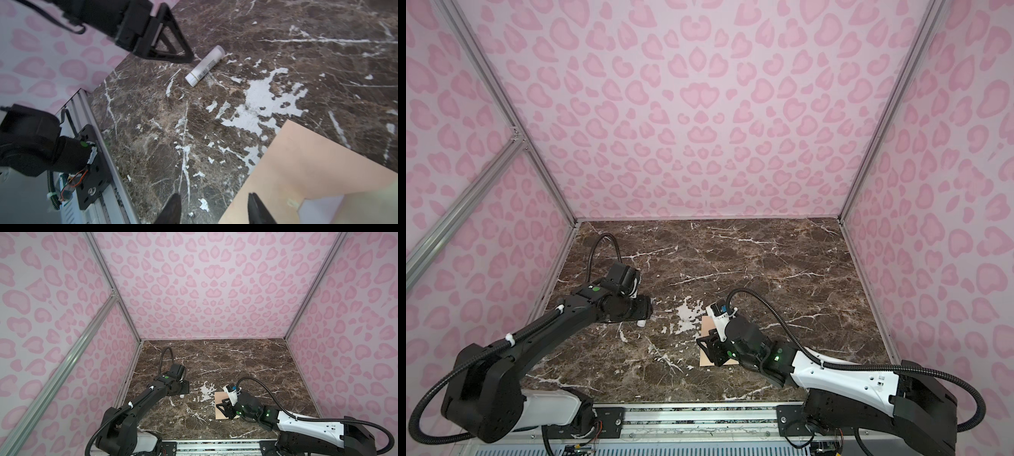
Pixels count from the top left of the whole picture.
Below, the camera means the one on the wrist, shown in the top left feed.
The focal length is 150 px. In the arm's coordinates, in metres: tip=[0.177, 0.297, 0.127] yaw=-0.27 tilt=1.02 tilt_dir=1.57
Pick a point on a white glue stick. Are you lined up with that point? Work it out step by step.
White glue stick: pixel (205, 66)
Spot straight below the gripper: (249, 190)
Error right in the image ~ -0.063 m
Error up in the image ~ 0.211 m
Image right, in the arm's axes = (cos(yaw), sin(yaw)) = (cos(-0.27), sin(-0.27)) = (0.964, -0.267)
Image up, in the arm's axes = (-sin(yaw), cos(yaw)) = (0.267, 0.964)
Move = error right * image right + error up * image up = -0.063 * (0.964, -0.267) + 0.211 * (0.267, 0.964) = (-0.004, 0.220) m
Goal = tip + move = (0.177, 0.297) + (-0.004, 0.220) = (0.173, 0.517) m
Distance to move = sqrt((-0.004)**2 + 0.220**2) = 0.220 m
Lined up (within 0.02 m)? 0.220 >= 0.02, so no
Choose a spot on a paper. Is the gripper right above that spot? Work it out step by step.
Paper: pixel (313, 169)
Spot straight below the gripper: (249, 190)
Error right in the image ~ 0.078 m
Error up in the image ~ 0.019 m
Image right, in the arm's axes = (cos(yaw), sin(yaw)) = (cos(-0.27), sin(-0.27)) = (0.964, -0.267)
Image up, in the arm's axes = (-sin(yaw), cos(yaw)) = (0.267, 0.964)
Move = error right * image right + error up * image up = 0.078 * (0.964, -0.267) + 0.019 * (0.267, 0.964) = (0.080, -0.003) m
Goal = tip + move = (0.177, 0.297) + (0.080, -0.003) = (0.257, 0.294) m
Distance to move = sqrt(0.080**2 + (-0.003)**2) = 0.080 m
Lined up (within 0.02 m)? 0.080 >= 0.02, so no
